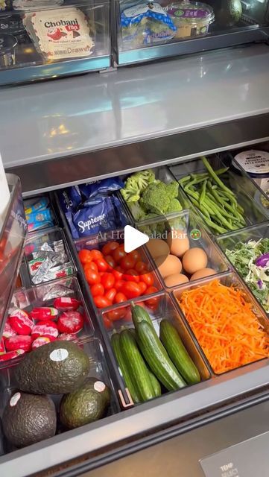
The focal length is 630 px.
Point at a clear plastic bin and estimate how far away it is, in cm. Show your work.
Position in the image: (156, 317)
Edge pixels: (121, 305), (210, 373)
Apparent size = sqrt((210 - 121)^2 + (373 - 305)^2) = 112 px
Actual size ≈ 18.6 cm
Depth = focal length * actual size / apparent size = 630 * 18.6 / 112 = 104.6 cm
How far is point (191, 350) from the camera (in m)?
0.984
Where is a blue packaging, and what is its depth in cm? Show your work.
Position in the image: (96, 217)
Edge pixels: (69, 225), (121, 209)
Apparent size = sqrt((121 - 69)^2 + (225 - 209)^2) = 54 px
Actual size ≈ 9.8 cm
Depth = focal length * actual size / apparent size = 630 * 9.8 / 54 = 114.3 cm
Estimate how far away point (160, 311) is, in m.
1.066
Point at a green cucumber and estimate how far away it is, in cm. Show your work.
Position in the image: (135, 365)
Edge pixels: (123, 331), (148, 399)
Apparent size = sqrt((148 - 123)^2 + (399 - 331)^2) = 72 px
Actual size ≈ 11.0 cm
Depth = focal length * actual size / apparent size = 630 * 11.0 / 72 = 96.2 cm
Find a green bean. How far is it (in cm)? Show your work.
Position in the image: (215, 175)
Edge pixels: (201, 157), (233, 196)
Apparent size = sqrt((233 - 201)^2 + (196 - 157)^2) = 50 px
Actual size ≈ 9.7 cm
Depth = focal length * actual size / apparent size = 630 * 9.7 / 50 = 122.2 cm
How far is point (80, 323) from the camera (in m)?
1.025
